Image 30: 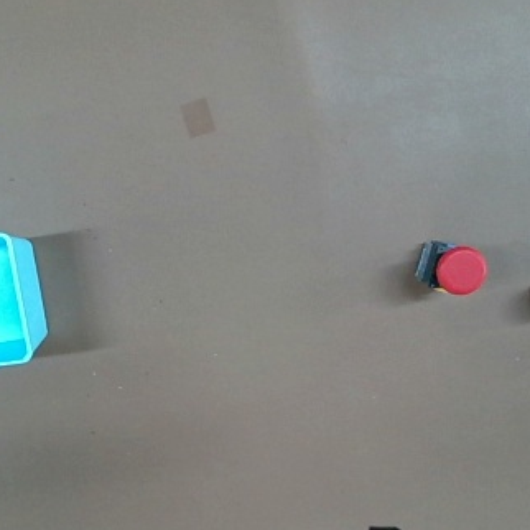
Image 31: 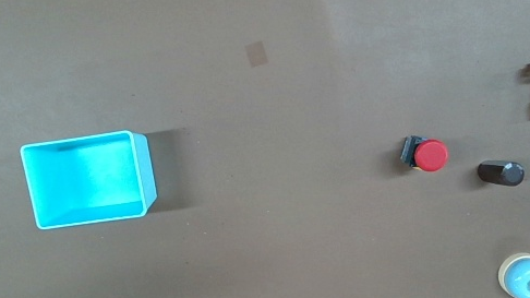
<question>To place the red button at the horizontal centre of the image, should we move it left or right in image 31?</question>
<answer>left</answer>
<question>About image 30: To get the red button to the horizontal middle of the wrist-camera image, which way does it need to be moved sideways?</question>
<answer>left</answer>
